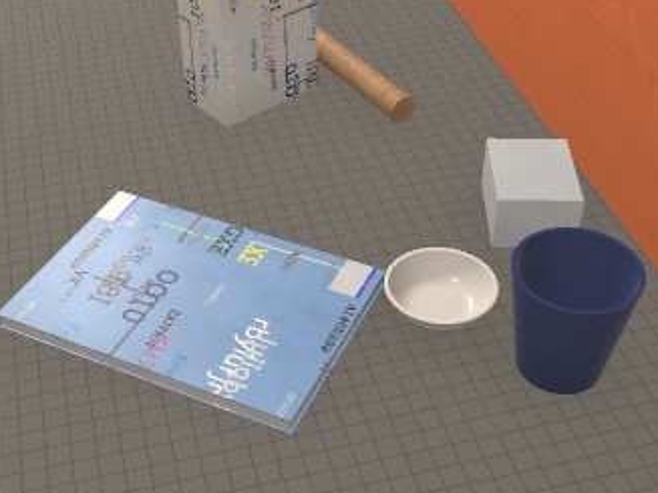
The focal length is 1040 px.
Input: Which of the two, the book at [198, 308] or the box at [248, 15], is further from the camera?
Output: the box
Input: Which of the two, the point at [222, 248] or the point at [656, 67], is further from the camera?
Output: the point at [656, 67]
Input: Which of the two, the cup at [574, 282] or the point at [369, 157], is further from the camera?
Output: the point at [369, 157]
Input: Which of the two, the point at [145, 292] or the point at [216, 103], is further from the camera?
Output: the point at [216, 103]
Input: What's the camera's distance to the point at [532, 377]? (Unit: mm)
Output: ~666 millimetres
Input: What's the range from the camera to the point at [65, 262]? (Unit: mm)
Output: ~741 millimetres
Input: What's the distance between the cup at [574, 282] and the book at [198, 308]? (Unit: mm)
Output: ~250 millimetres
